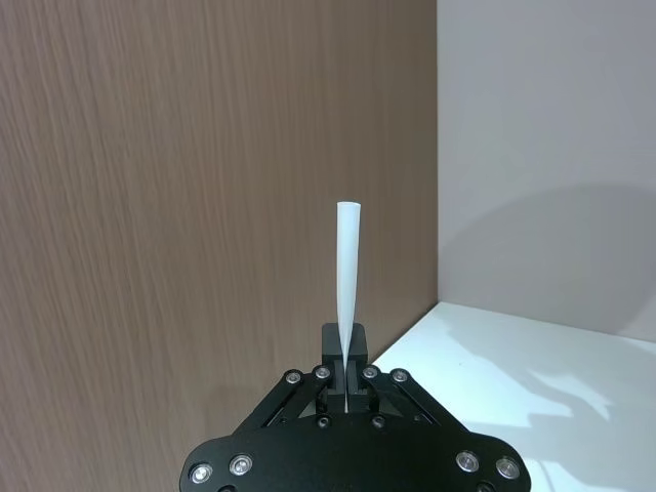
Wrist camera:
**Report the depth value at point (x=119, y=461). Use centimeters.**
30.6cm

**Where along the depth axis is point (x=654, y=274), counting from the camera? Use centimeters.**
58.3cm

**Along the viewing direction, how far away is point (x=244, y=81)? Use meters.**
0.361m

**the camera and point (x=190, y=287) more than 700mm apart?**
No

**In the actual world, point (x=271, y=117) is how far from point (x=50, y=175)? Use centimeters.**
20.3cm

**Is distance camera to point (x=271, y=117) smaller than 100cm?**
Yes

